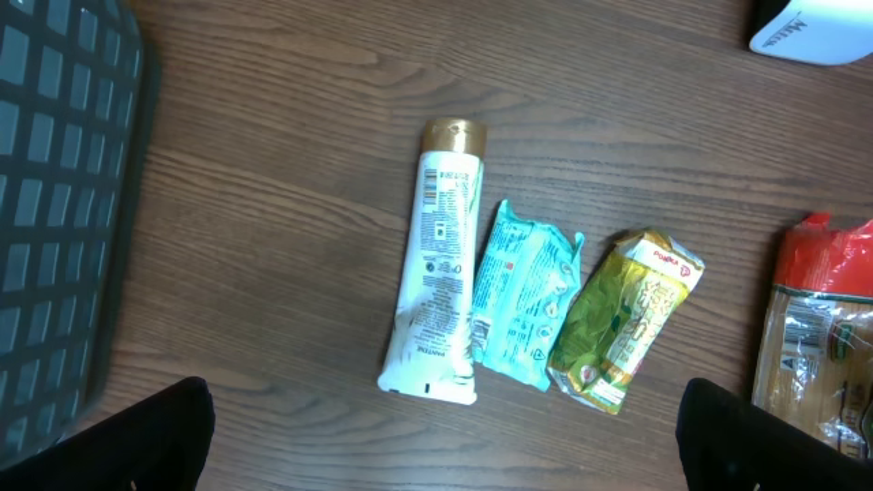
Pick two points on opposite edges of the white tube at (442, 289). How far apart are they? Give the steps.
Actual span ≈ 21.0 cm
Edges: (425, 396), (471, 121)
Span in the image = √((471 - 425)² + (396 - 121)²) = 279 px
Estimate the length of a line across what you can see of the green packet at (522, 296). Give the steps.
Actual span ≈ 11.9 cm
Edges: (499, 371), (546, 225)
Span in the image = √((546 - 499)² + (371 - 225)²) = 153 px
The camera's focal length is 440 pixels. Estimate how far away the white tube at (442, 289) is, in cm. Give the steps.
Depth = focal length × actual span / span in the image = 440 × 21.0 / 279 = 33.1 cm
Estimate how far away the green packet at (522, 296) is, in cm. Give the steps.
Depth = focal length × actual span / span in the image = 440 × 11.9 / 153 = 34.2 cm
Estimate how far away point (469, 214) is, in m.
0.320
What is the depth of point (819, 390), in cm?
34.2
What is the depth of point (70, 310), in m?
0.290
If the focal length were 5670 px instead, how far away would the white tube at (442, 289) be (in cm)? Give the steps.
Depth = focal length × actual span / span in the image = 5670 × 21.0 / 279 = 426.8 cm
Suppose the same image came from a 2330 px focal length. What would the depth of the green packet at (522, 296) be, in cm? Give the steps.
Depth = focal length × actual span / span in the image = 2330 × 11.9 / 153 = 181.2 cm
